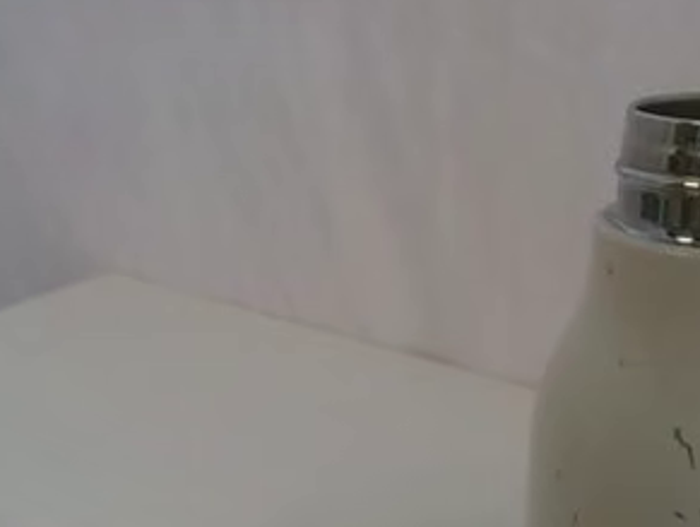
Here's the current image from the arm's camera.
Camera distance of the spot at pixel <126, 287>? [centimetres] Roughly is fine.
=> 80 centimetres.
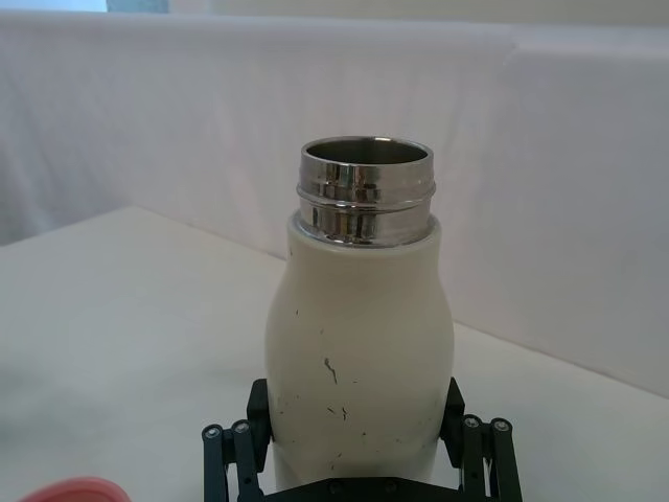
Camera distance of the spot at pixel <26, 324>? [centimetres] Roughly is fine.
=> 44 centimetres.
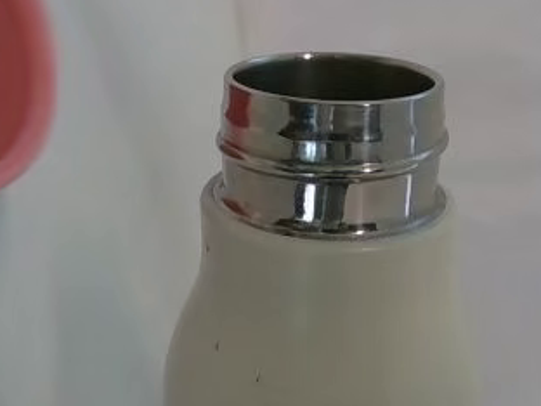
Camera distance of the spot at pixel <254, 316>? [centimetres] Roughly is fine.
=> 12 centimetres.
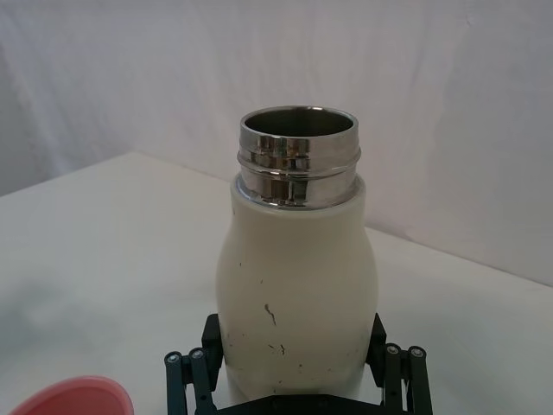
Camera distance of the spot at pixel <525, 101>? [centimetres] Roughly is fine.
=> 30 centimetres.
